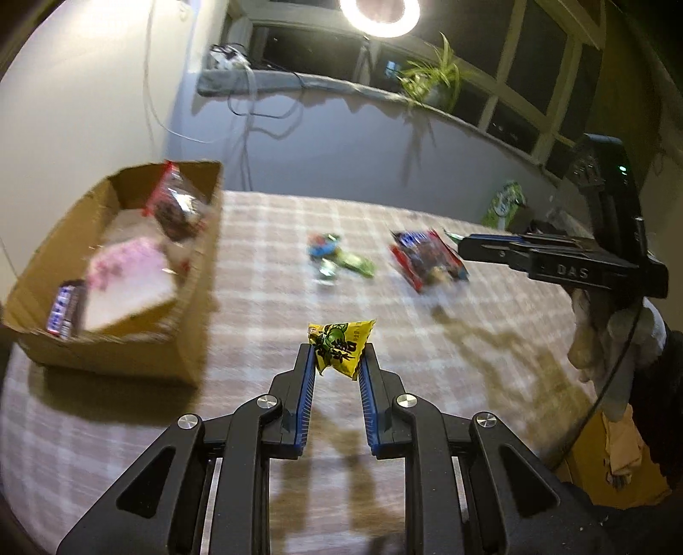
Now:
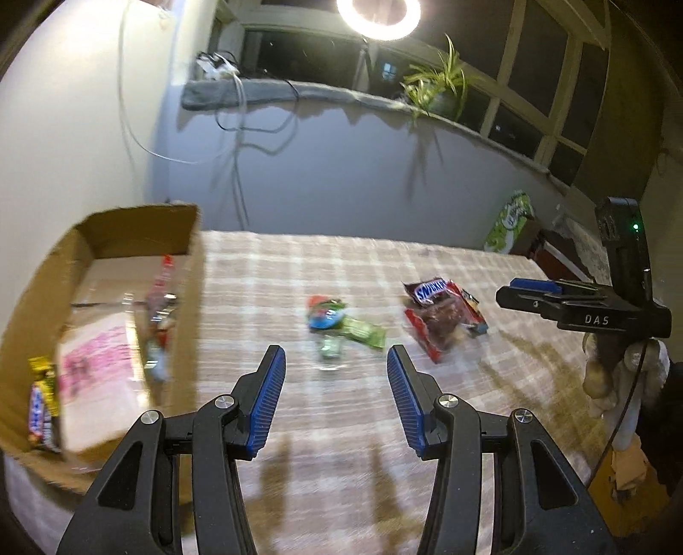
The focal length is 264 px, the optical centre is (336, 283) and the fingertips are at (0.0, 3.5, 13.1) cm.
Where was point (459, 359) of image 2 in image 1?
[442, 294]
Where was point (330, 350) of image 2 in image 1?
[326, 272]
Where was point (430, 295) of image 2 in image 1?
[415, 242]
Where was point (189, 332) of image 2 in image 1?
[207, 256]
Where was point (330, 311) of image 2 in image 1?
[327, 241]
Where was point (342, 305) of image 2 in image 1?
[338, 239]
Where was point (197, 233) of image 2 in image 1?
[219, 185]
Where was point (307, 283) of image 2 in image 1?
[309, 227]
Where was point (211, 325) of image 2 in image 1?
[226, 252]
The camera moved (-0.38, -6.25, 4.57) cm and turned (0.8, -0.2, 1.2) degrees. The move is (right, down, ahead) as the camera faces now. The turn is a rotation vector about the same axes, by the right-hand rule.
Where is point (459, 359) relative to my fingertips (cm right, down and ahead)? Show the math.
Match in image 1: (442, 294)
Lens distortion: too large to triangulate
Depth ~ 23.7 cm
Right of the camera ~ 12.4 cm
Down from the camera ~ 7.6 cm
From the fingertips = (right, down, depth) - fingertips = (12.4, 7.6, 23.7) - (0.0, 3.5, 13.1) = (12.4, 4.1, 10.6) cm
Between the fingers? no
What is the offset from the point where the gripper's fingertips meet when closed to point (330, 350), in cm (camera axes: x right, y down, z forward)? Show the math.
Match in image 1: (326, 272)
Lens distortion: small
Corrected for the turn = (326, 272) rotated by (-0.8, 0.2, -1.2) degrees = (327, 276)
Shift in y = 276 - 350 = -74 px
Pixels from centre = 276 - 283 = -7 px
Depth = (focal length * move down - pixels from centre * move ahead) / shift = (264 * (-6.25) - (-7) * 4.57) / (-74) = (-1650 - (-31.99)) / (-74) = -1618.01 / (-74) = 21.9 cm
Right of the camera ~ -0.6 cm
Down from the camera ~ 5.7 cm
From the fingertips = (right, down, depth) - fingertips = (-0.6, 5.7, 21.9) - (0.0, 3.5, 13.1) = (-0.6, 2.2, 8.8) cm
Between the fingers? no
